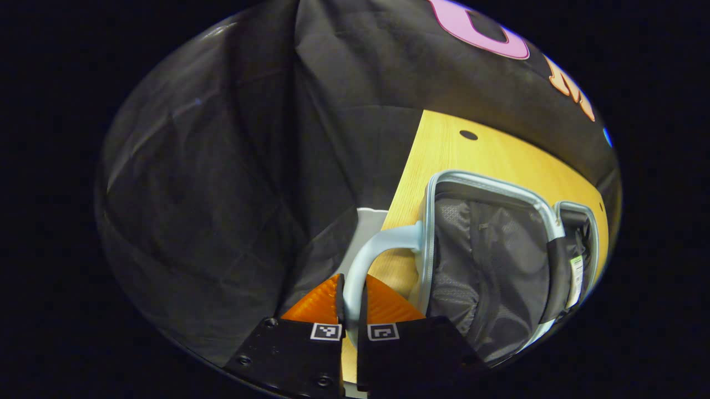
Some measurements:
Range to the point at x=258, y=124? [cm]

31.7 cm

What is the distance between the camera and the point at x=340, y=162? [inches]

26.8 in

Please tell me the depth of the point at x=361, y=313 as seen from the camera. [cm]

7.8 cm

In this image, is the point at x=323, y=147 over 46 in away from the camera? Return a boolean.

false

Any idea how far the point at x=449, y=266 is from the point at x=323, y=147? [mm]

551 mm

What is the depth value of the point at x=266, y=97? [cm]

30.3 cm

